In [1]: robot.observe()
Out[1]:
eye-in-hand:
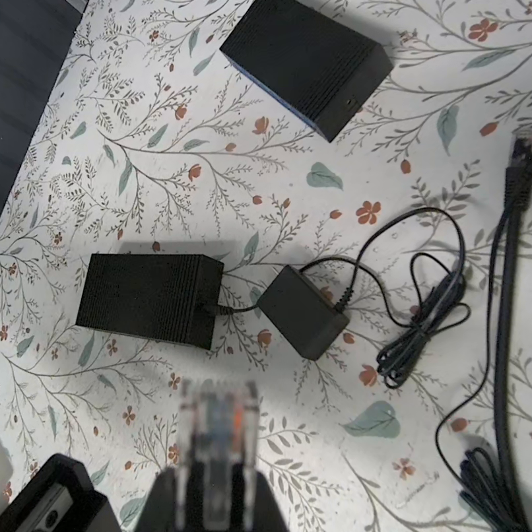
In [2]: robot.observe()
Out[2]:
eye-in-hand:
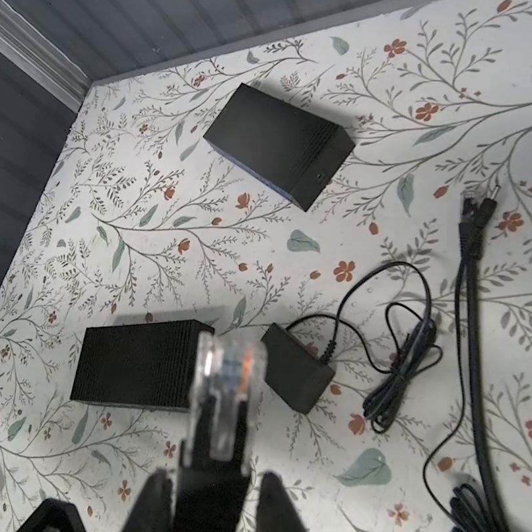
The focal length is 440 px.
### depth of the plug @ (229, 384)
8 centimeters.

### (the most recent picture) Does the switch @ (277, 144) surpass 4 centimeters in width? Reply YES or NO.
YES

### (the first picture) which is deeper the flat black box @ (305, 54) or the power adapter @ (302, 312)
The flat black box sits farther back.

